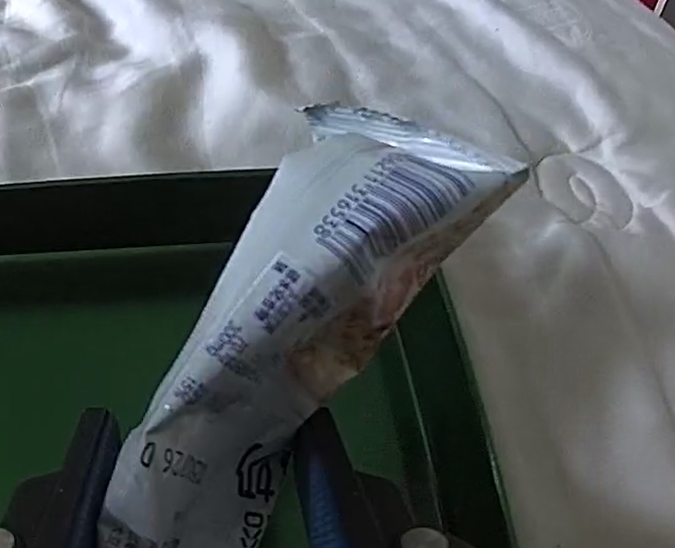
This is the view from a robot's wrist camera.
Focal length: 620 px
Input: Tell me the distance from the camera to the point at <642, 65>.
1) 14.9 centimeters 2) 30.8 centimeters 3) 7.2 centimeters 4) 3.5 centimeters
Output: 2)
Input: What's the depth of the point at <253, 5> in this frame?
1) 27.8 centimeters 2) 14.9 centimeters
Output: 1)
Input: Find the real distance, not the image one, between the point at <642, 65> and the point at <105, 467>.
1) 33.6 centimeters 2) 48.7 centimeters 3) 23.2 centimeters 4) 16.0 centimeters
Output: 1)
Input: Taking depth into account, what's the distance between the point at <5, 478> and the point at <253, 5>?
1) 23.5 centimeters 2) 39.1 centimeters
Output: 1)
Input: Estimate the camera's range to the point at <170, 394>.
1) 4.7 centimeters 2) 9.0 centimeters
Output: 2)
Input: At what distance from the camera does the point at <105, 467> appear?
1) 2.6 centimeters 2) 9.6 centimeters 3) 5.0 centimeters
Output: 2)
